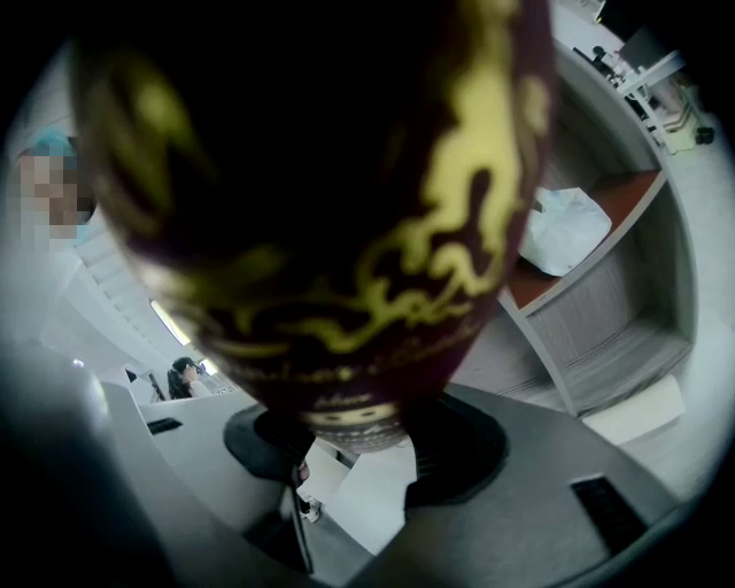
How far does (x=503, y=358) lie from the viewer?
0.328m

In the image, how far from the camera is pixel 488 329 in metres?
0.318

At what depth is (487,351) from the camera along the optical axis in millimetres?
341

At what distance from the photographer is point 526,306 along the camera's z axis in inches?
6.08

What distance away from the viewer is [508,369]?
332 mm

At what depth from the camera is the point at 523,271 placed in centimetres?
20.1
